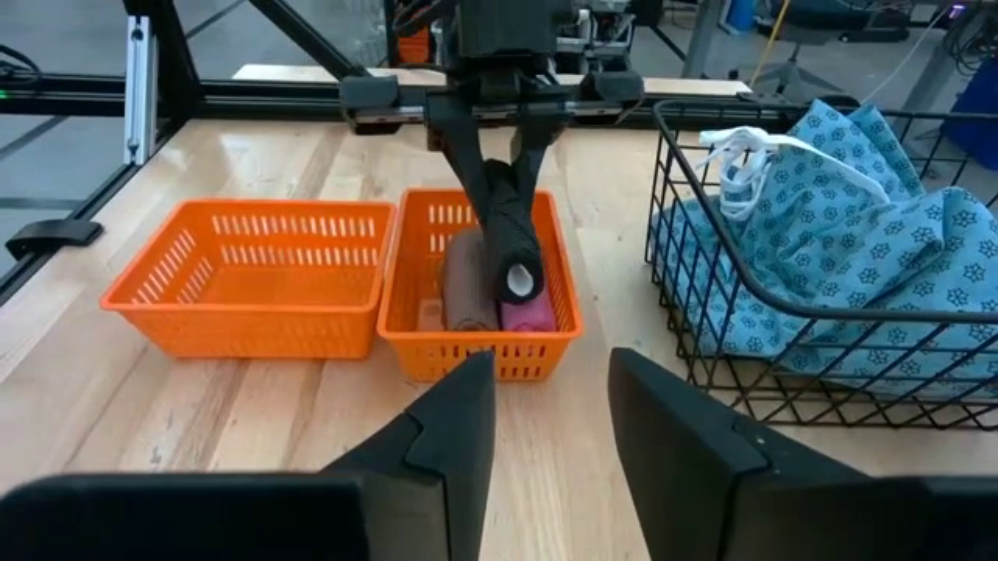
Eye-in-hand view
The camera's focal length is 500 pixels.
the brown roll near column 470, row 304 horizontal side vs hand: left
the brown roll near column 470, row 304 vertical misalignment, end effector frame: 2.7 inches down
